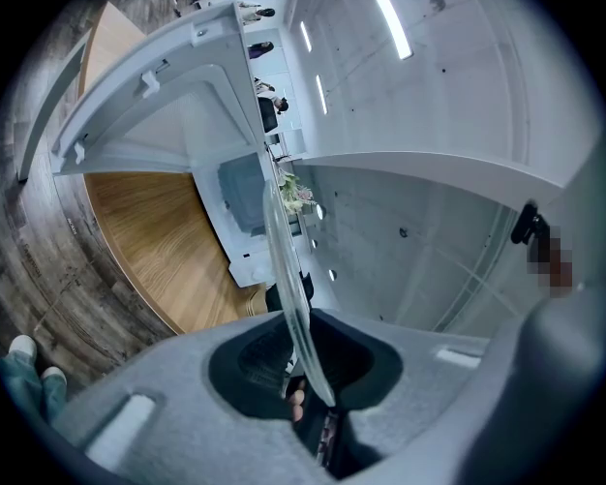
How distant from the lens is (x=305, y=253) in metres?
6.014

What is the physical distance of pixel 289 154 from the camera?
4350mm

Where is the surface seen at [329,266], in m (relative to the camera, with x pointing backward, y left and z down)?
(-6.079, -1.127, 1.031)

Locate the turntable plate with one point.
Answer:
(281, 257)

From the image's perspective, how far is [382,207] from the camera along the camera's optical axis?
2983 millimetres

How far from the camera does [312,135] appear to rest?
4129mm

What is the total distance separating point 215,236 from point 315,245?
595.8 centimetres

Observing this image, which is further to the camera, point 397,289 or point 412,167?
point 397,289

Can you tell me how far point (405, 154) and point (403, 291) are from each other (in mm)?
3100

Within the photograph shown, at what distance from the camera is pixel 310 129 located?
3999 mm

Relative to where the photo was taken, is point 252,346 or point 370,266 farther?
point 370,266

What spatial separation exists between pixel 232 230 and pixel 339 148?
4.403 metres

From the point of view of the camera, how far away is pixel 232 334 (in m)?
0.068

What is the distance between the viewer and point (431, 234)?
6.609 feet

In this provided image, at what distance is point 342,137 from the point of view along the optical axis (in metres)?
3.441

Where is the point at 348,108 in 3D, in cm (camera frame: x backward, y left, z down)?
(-277.7, -114.8, -335.0)

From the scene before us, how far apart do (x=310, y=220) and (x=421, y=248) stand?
466.8 cm
